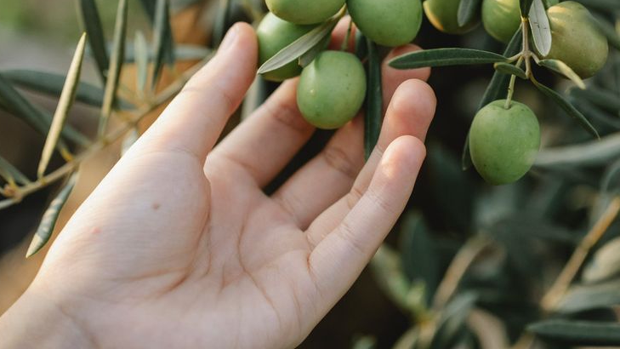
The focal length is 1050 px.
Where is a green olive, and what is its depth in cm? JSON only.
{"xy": [503, 141], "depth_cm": 31.8}
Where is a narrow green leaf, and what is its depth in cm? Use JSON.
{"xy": [114, 61], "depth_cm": 38.5}
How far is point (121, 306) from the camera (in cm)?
36.6
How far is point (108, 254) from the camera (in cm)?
36.8
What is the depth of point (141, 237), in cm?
36.9
